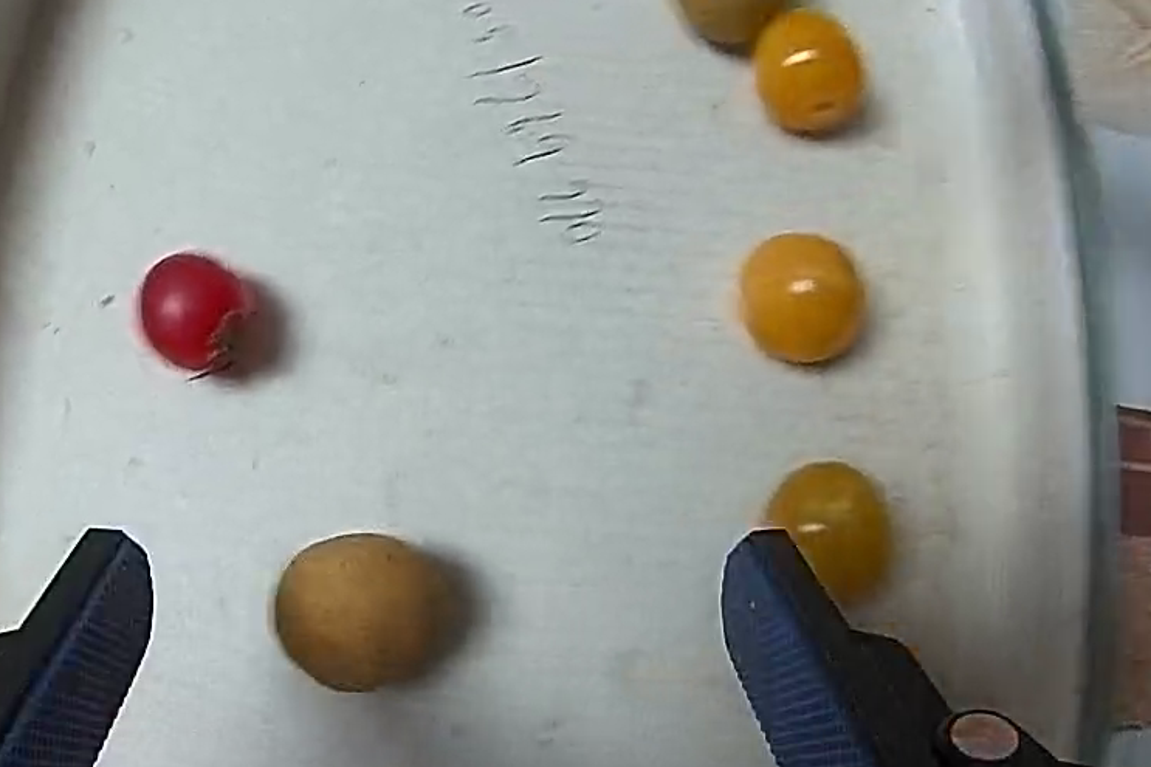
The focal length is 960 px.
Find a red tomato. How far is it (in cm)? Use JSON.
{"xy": [197, 304], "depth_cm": 15.4}
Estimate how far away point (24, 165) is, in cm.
18.4
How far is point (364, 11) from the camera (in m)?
0.189
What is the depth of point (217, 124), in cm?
18.3
